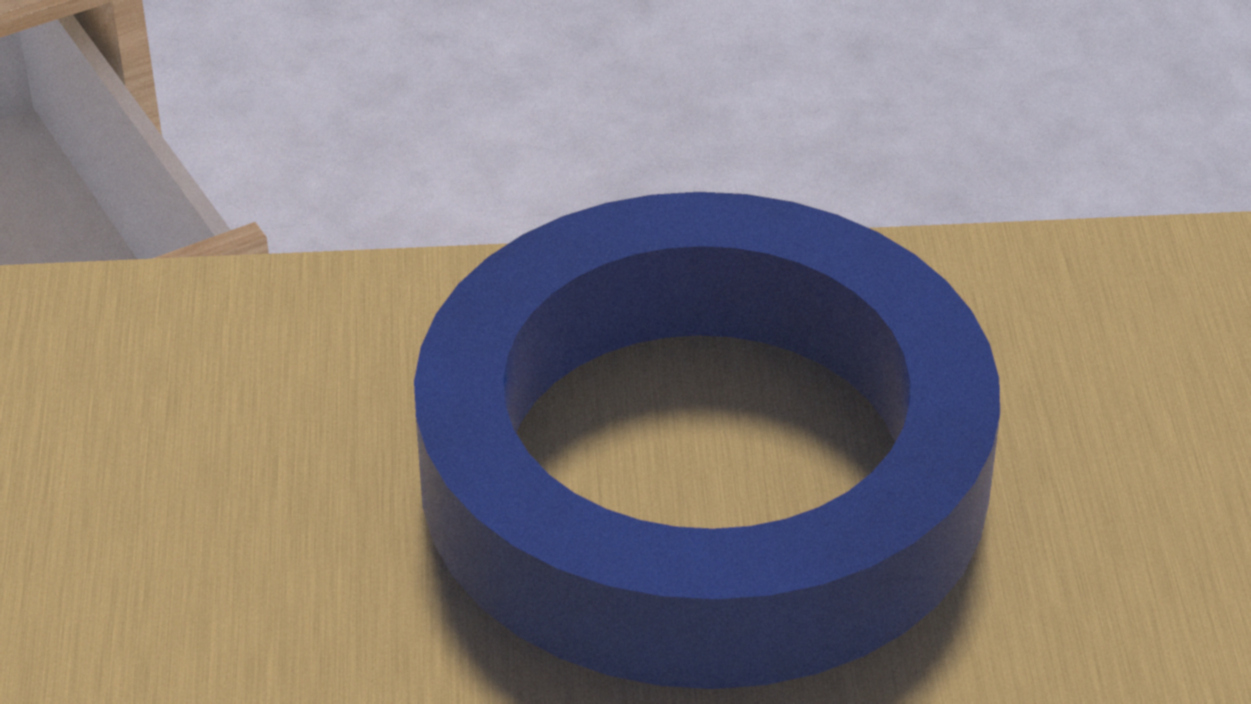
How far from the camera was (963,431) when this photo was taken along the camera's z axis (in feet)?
1.683

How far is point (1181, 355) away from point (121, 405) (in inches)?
8.33

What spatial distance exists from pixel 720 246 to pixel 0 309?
0.488ft

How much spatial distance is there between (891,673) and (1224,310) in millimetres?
122

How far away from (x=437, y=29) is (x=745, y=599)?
5.399ft

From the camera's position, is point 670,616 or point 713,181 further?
point 713,181

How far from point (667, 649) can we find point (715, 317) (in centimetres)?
9.3

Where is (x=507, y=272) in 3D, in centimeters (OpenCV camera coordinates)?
(-2.3, -1.5, 54.5)

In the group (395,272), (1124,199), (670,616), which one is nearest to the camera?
(670,616)

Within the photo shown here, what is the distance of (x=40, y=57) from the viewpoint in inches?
57.20

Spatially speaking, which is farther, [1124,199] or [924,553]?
[1124,199]

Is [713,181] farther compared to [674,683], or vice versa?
[713,181]

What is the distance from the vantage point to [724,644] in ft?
1.613

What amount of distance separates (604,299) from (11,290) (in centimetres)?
12.5

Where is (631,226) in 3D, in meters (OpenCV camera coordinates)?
(0.001, -0.025, 0.555)

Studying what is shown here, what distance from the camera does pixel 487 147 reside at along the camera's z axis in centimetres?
199.5

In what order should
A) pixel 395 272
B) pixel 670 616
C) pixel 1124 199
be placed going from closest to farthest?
1. pixel 670 616
2. pixel 395 272
3. pixel 1124 199

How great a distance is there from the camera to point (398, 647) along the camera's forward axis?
19.96 inches

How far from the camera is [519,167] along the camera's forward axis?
197.9 centimetres

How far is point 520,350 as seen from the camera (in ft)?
1.762

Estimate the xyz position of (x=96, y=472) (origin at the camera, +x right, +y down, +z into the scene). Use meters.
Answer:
(-0.102, 0.023, 0.539)

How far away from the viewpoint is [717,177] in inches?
77.59

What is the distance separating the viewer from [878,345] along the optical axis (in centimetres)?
54.1
